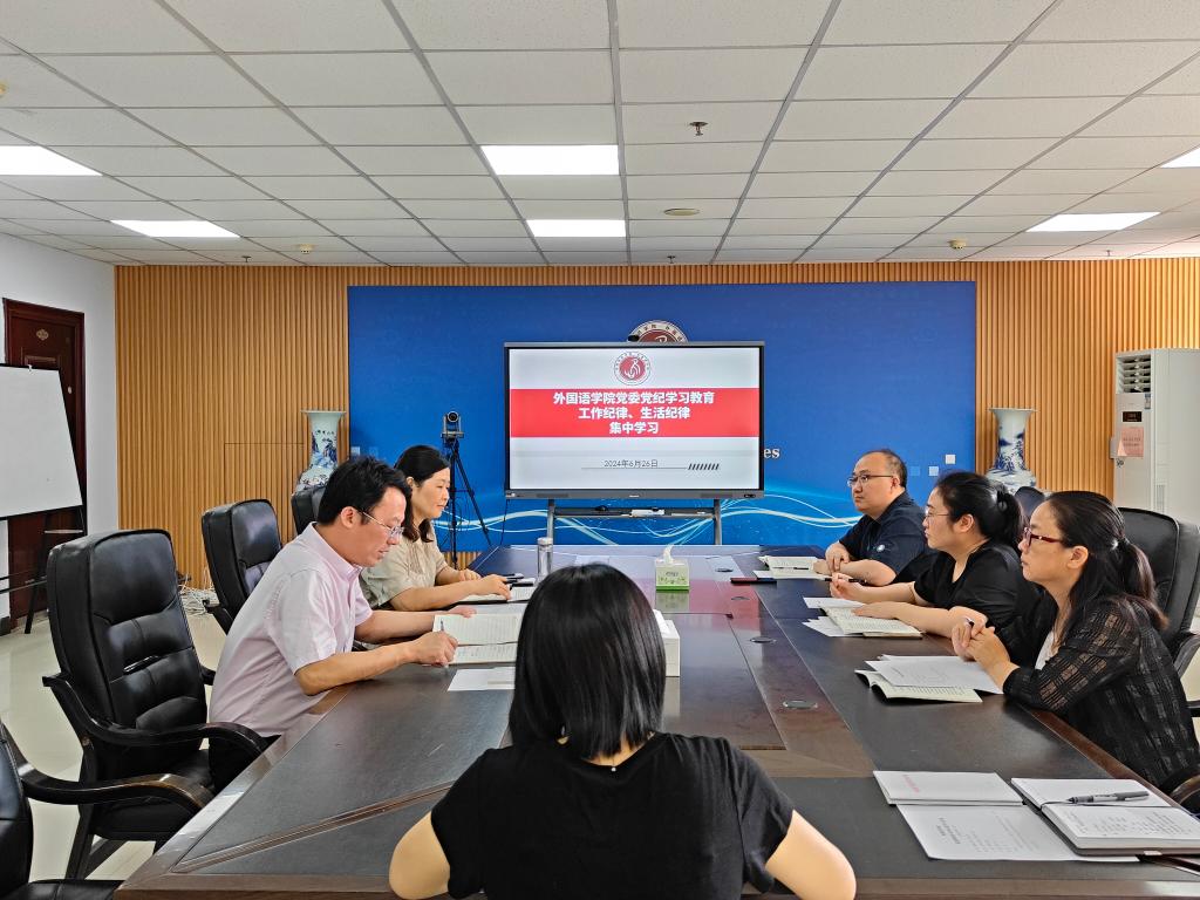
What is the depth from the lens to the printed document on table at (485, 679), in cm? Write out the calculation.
Opposite edges: (451, 679), (514, 678)
Actual span across the view ≈ 15.3 cm
Span in the image = sqrt((514 - 451)^2 + (679 - 678)^2) = 63 px
Focal length ≈ 930 px
Depth = focal length * actual span / span in the image = 930 * 15.3 / 63 = 225.9 cm
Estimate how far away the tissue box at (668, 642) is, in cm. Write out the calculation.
Opposite edges: (658, 610), (672, 678)
Actual span across the view ≈ 16.8 cm
Span in the image = sqrt((672 - 658)^2 + (678 - 610)^2) = 69 px
Depth = focal length * actual span / span in the image = 930 * 16.8 / 69 = 226.4 cm
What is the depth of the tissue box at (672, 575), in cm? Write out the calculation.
Opposite edges: (654, 575), (689, 575)
Actual span across the view ≈ 13.2 cm
Span in the image = 689 - 654 = 35 px
Depth = focal length * actual span / span in the image = 930 * 13.2 / 35 = 350.7 cm
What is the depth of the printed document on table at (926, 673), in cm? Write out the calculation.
Opposite edges: (871, 668), (990, 677)
Actual span across the view ≈ 29.6 cm
Span in the image = sqrt((990 - 871)^2 + (677 - 668)^2) = 119 px
Depth = focal length * actual span / span in the image = 930 * 29.6 / 119 = 231.3 cm
